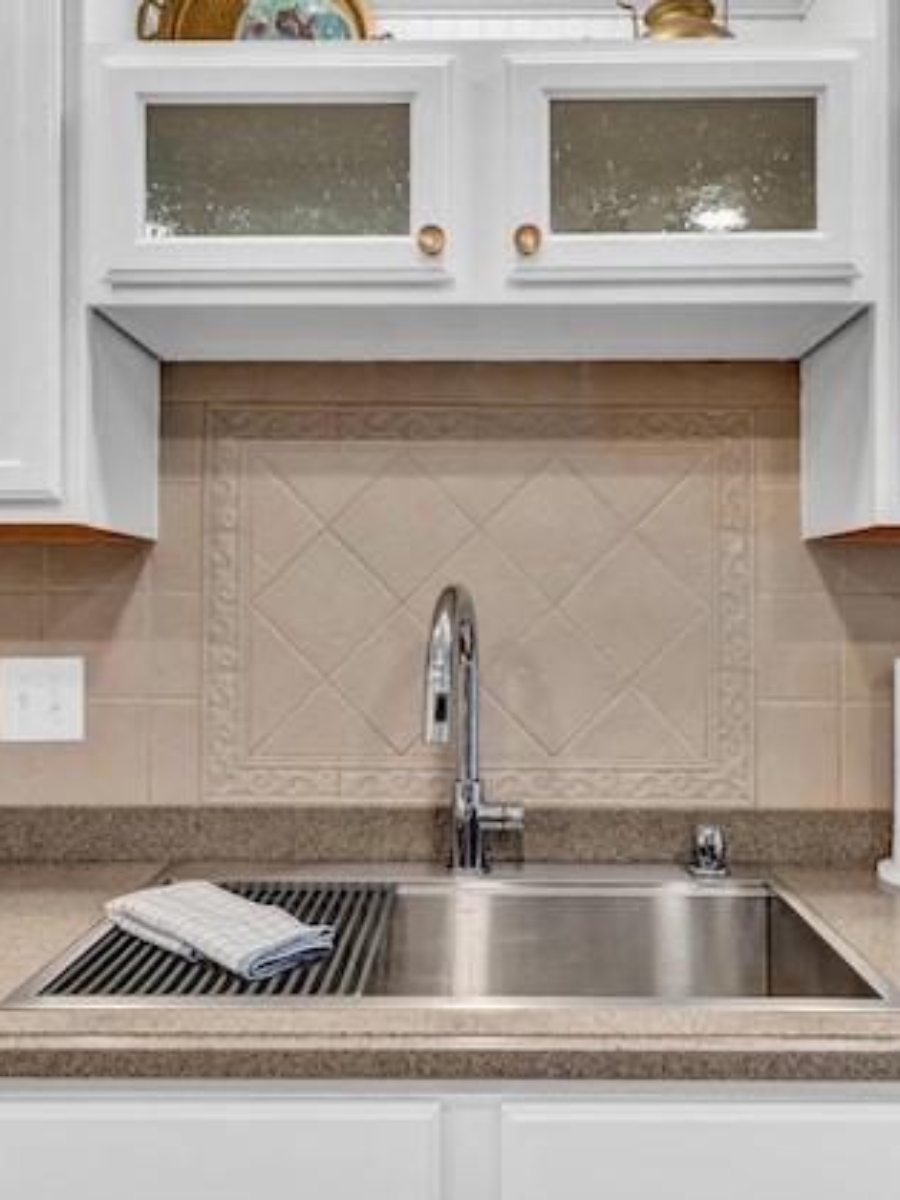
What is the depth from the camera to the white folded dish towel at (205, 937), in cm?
121.5
